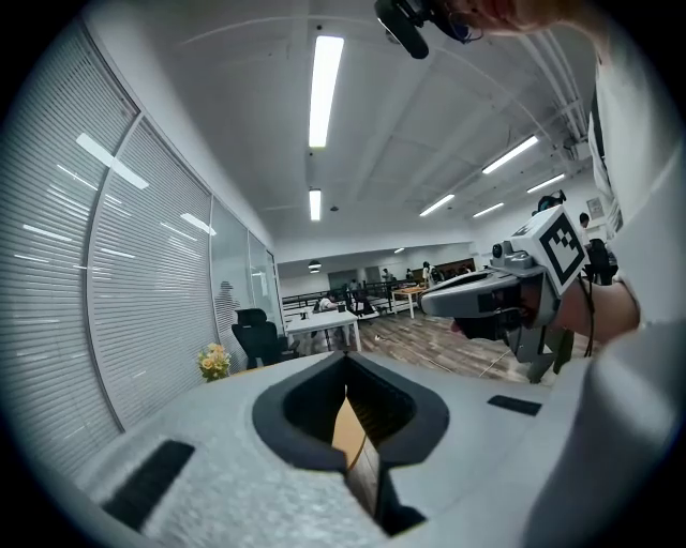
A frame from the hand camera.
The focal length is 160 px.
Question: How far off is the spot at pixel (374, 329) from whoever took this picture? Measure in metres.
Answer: 3.75 meters

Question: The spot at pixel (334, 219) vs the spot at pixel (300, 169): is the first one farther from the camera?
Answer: yes

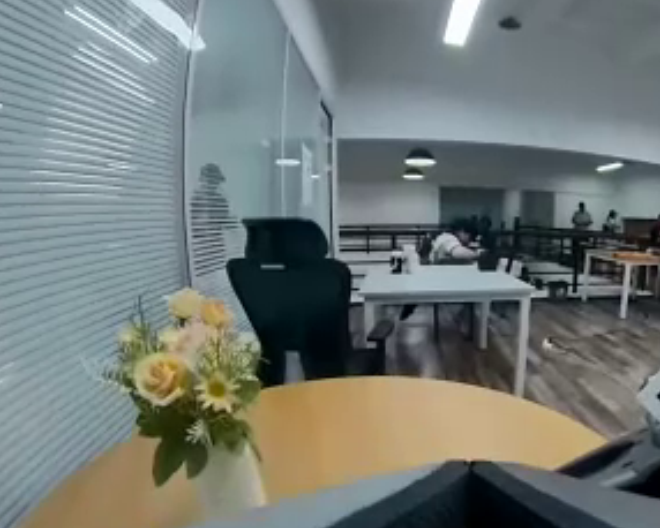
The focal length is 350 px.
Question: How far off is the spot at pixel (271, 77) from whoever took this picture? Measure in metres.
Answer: 2.00 meters

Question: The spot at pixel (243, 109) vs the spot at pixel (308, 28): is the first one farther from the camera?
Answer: no

